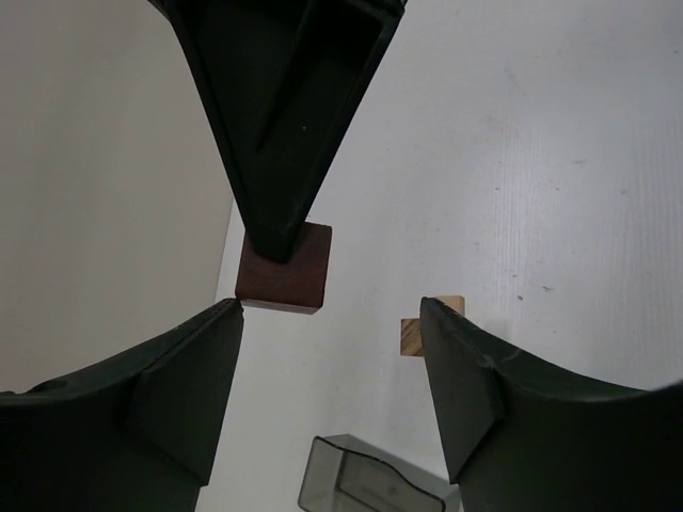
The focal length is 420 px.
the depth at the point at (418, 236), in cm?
52.3 cm
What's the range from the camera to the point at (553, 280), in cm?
42.7 cm
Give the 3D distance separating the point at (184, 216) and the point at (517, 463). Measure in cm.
65.5 cm
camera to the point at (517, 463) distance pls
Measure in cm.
6.6 cm
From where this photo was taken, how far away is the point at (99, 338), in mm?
543 mm
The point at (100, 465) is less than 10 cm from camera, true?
Yep
